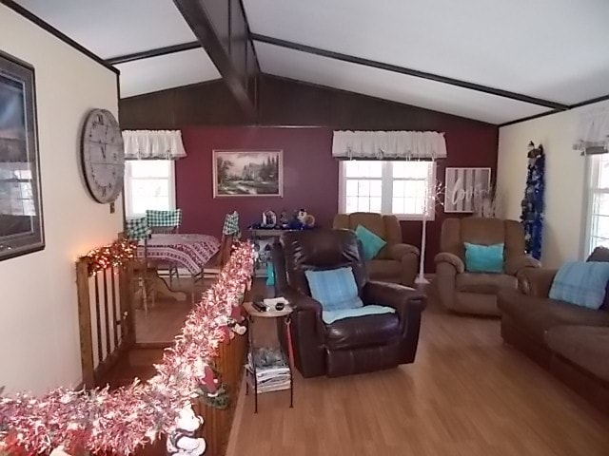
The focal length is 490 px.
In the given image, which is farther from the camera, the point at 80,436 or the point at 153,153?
the point at 153,153

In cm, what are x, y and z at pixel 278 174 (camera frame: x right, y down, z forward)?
(-38, -78, 713)

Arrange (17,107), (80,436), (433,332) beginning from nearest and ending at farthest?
(80,436)
(17,107)
(433,332)

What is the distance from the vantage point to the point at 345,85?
6492mm

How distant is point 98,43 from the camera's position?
3.98 m

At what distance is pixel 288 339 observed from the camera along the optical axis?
3.42 meters

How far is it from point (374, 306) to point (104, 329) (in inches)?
83.9

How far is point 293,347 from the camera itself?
3.60 m

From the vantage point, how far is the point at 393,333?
365cm

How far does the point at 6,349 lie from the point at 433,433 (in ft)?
7.82

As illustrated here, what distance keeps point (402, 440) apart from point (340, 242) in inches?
70.1

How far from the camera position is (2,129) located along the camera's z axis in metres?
2.40

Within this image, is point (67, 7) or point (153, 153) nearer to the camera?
point (67, 7)

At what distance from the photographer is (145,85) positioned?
628 centimetres

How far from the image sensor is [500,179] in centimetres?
700

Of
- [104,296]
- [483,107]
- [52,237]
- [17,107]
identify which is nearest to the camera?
[17,107]

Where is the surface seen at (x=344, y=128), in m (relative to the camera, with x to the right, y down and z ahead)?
(0.58, -1.42, 6.99)

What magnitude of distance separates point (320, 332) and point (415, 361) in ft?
3.21

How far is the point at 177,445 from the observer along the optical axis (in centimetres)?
198

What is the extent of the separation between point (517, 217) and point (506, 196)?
43cm

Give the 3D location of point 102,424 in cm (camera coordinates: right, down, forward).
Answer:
(-67, 65, 162)

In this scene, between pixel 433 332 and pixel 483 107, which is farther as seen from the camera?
pixel 483 107

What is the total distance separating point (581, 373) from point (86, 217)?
357cm
